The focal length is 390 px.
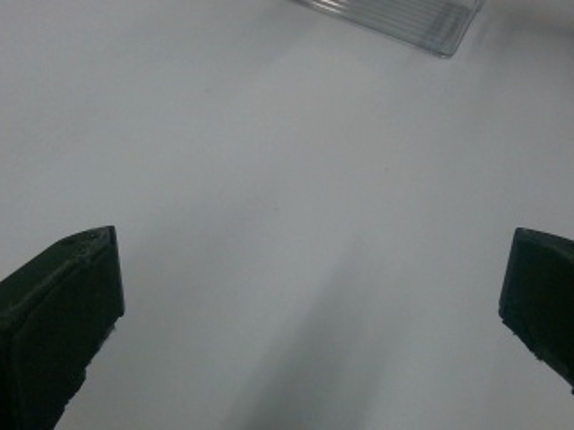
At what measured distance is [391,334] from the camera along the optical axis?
181 millimetres

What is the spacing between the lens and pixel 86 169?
21.3 cm

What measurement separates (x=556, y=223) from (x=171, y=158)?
22.8cm

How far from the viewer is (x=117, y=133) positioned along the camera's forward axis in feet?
0.758

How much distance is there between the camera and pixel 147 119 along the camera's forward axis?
24.0cm

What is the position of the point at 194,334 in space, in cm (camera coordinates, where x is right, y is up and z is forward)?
(-4.1, -5.2, 17.0)

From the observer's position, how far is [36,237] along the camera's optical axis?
7.35 inches

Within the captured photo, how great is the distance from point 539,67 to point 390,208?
21.5 cm

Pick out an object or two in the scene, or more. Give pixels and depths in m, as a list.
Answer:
- tray [417, 22]: 0.341 m

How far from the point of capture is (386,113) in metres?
0.268

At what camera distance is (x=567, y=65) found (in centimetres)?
32.9

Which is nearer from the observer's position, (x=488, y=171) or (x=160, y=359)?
(x=160, y=359)

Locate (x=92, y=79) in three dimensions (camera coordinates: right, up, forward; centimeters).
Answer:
(-13.0, 9.1, 25.6)

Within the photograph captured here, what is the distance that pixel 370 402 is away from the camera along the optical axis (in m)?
0.163

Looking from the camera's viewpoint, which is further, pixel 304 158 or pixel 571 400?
pixel 304 158

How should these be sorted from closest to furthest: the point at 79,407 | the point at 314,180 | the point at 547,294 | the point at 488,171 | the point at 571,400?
1. the point at 547,294
2. the point at 79,407
3. the point at 571,400
4. the point at 314,180
5. the point at 488,171

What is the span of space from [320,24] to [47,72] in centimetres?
21.0
